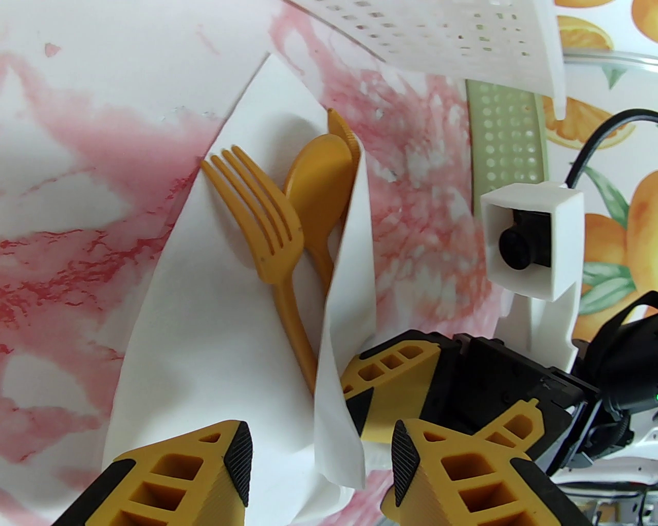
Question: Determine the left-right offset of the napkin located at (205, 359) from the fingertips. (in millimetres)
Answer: It comes to 32 millimetres left.

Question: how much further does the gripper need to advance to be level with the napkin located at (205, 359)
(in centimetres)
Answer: About 2.3 centimetres, forward only.

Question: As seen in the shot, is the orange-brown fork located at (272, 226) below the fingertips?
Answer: No.

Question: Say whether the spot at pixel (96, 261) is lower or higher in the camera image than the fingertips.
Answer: The spot at pixel (96, 261) is higher in the camera image.

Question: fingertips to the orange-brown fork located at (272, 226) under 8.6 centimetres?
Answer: yes

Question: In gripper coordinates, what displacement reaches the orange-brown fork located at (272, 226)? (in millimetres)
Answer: It's 9 millimetres left, 41 millimetres up and 48 millimetres forward in the gripper's frame.

